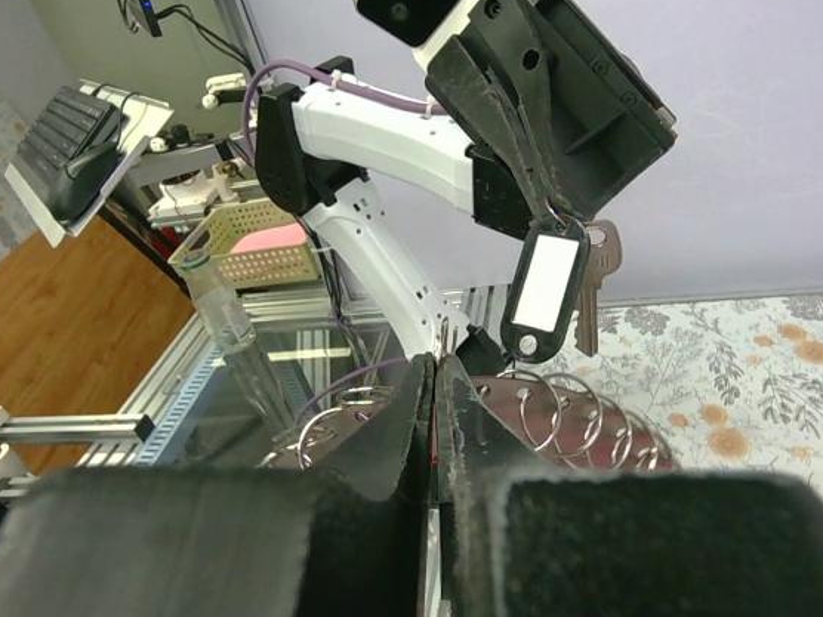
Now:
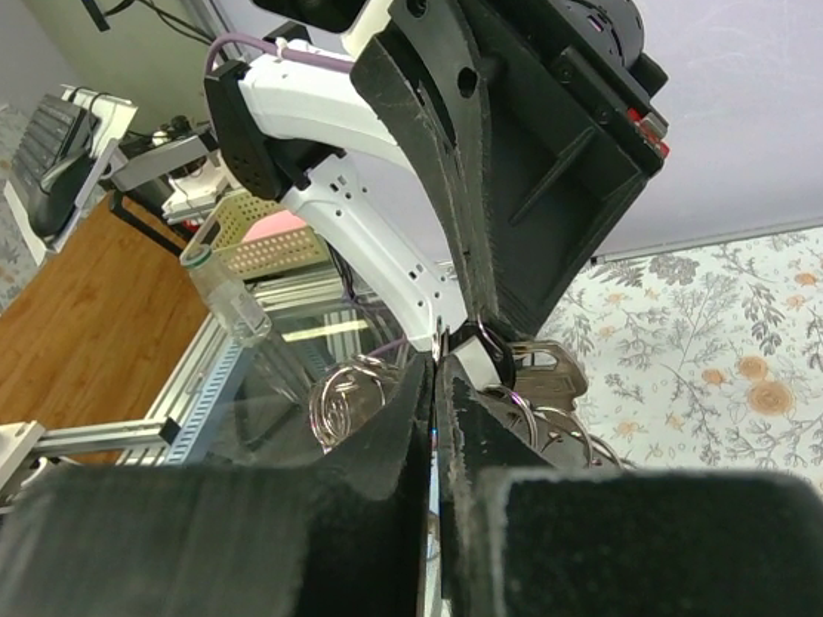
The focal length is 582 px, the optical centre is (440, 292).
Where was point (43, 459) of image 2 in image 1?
[5, 446]
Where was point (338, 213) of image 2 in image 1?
[358, 231]
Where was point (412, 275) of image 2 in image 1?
[418, 295]
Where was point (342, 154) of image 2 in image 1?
[366, 179]
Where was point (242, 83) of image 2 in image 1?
[295, 105]
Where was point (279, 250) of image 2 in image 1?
[269, 265]
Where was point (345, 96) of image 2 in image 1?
[388, 125]
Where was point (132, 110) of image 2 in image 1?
[168, 112]
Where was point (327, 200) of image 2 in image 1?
[350, 218]
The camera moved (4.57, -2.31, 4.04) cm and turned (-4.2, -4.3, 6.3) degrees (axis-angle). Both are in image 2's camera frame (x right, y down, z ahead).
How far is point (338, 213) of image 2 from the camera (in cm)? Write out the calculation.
Same point in image 1: (358, 231)
Lens distortion: small
Corrected for the turn = (358, 231) rotated by (4.2, 4.3, -6.3) degrees = (393, 195)
Parallax in x = 393 - 338 = 55 px
Pixels from centre = 393 - 440 = -47 px
Depth = (focal length × move right - pixels from centre × move ahead) / parallax = (582 × 4.57 - (-47) × 4.04) / 55 = (2659.74 - (-189.88)) / 55 = 2849.62 / 55 = 51.8 cm
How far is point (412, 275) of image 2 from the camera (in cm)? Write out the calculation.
Same point in image 1: (418, 295)
Lens distortion: small
Corrected for the turn = (418, 295) rotated by (4.2, 4.3, -6.3) degrees = (460, 252)
Parallax in x = 460 - 412 = 48 px
Pixels from centre = 460 - 440 = 20 px
Depth = (focal length × move right - pixels from centre × move ahead) / parallax = (582 × 4.57 - 20 × 4.04) / 48 = (2659.74 - 80.8) / 48 = 2578.94 / 48 = 53.7 cm
